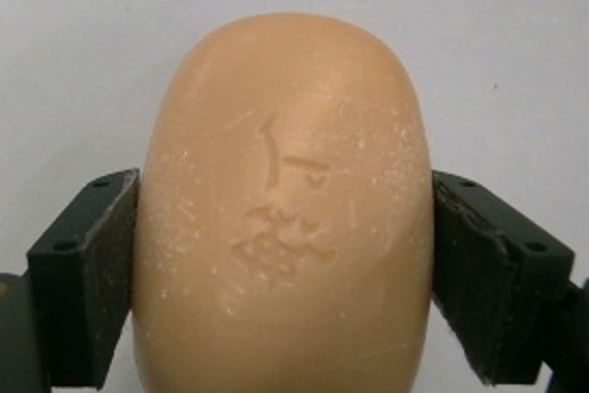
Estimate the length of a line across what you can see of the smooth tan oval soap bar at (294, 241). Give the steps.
True size ≈ 5.7 cm
Edges: (136, 241), (431, 241)
Size in pixels = 431 − 136 = 295 px
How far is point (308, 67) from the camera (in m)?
0.089
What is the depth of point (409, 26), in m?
0.185
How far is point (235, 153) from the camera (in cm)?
8.4
